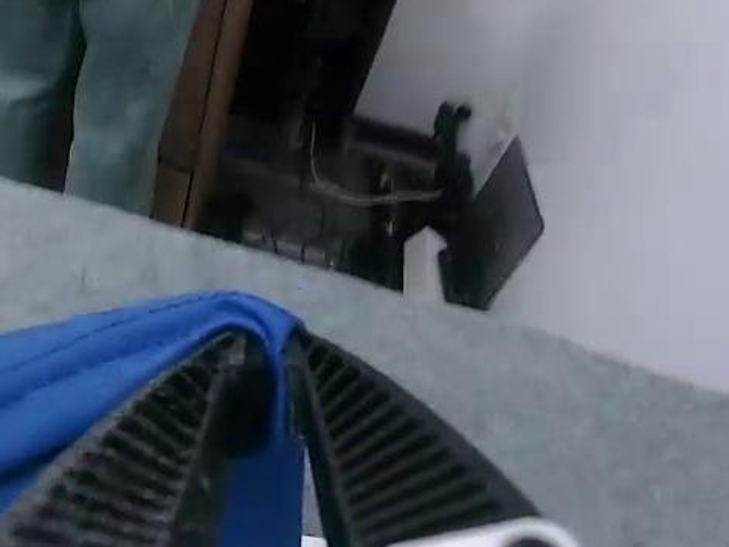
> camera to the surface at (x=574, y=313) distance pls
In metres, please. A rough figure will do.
1.05 metres
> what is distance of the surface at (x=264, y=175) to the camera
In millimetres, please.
1676 millimetres
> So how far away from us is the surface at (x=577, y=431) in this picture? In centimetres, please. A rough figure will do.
48 centimetres
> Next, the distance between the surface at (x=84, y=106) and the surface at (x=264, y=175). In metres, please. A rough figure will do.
0.68 metres
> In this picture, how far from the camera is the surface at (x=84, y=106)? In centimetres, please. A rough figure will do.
102 centimetres
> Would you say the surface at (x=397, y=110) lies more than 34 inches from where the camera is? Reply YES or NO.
YES
